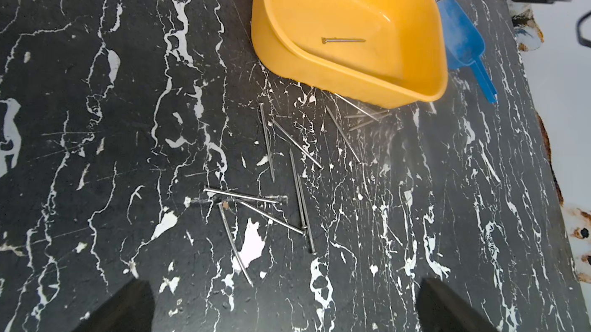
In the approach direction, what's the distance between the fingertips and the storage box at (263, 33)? Roughly 8.0 inches
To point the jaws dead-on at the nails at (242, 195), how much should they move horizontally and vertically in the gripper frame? 1.6 inches left, 2.8 inches down
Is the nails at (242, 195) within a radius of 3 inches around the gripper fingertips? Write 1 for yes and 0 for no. 0
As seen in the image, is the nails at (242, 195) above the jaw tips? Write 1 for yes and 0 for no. 1
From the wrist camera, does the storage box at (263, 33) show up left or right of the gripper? Left
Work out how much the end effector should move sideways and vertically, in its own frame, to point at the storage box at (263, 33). 0.8 inches left, 2.0 inches up
